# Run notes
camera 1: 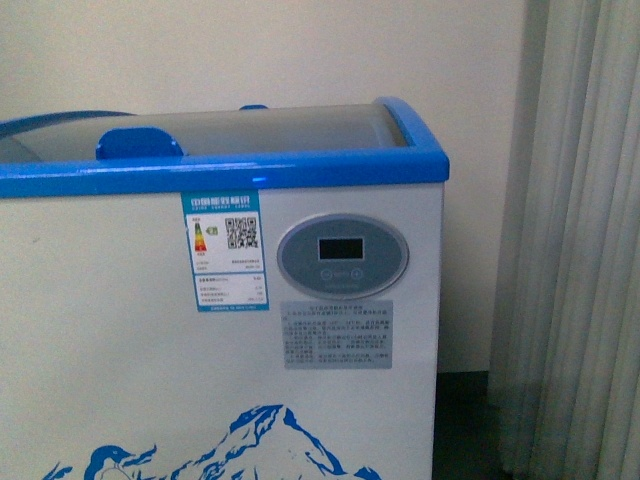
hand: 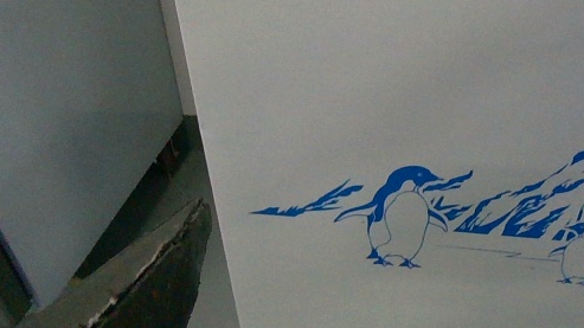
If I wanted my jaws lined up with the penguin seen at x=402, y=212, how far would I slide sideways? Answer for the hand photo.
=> 35 mm to the right.
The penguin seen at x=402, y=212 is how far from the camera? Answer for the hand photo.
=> 433 mm.
